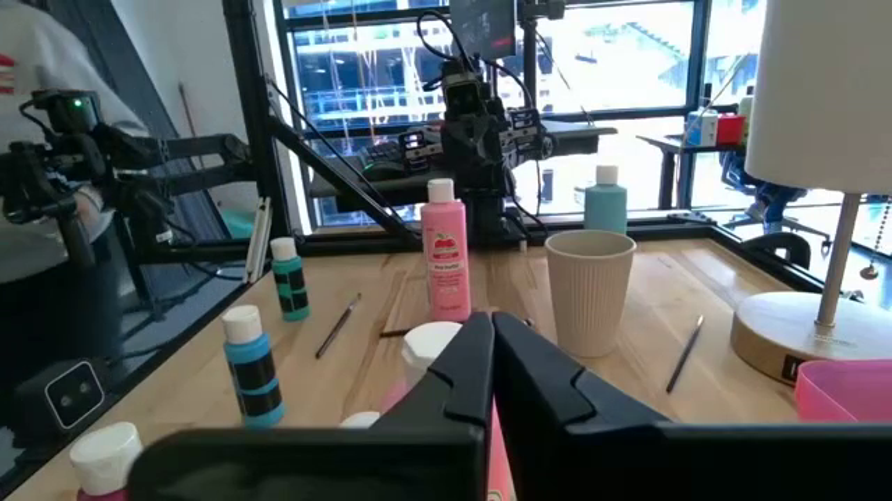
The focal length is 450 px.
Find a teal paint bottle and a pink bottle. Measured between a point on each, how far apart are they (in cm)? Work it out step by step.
Teal paint bottle: at (286, 259), depth ≈ 53.2 cm
Pink bottle: at (443, 230), depth ≈ 48.3 cm
Difference in the image plane ≈ 19.0 cm
Depth difference = 53.2 - 48.3 = 4.9 cm
Distance = √(difference in the image plane² + depth difference²) = √(19.0² + 4.9²) = 19.6 cm
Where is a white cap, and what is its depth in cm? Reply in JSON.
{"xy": [103, 452], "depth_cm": 21.3}
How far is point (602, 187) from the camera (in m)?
0.524
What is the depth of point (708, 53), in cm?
339.7
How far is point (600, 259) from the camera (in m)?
0.392
